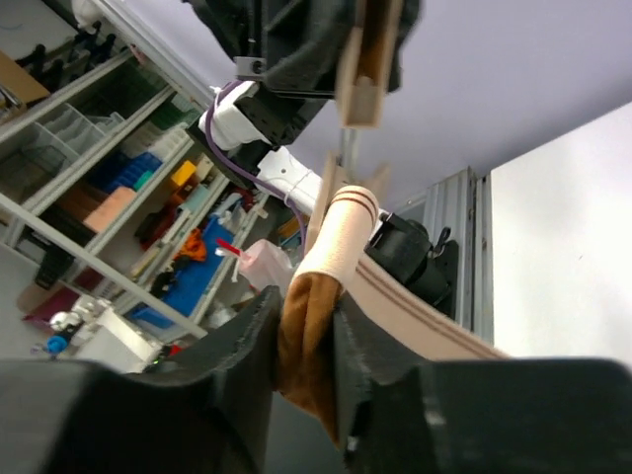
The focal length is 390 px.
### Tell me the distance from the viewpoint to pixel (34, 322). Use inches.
about 73.1in

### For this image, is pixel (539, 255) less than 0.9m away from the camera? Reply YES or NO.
YES

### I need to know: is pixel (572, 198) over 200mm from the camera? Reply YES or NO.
YES

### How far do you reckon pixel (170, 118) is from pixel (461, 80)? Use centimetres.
about 232.7cm

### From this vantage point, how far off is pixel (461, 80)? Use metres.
about 0.623m

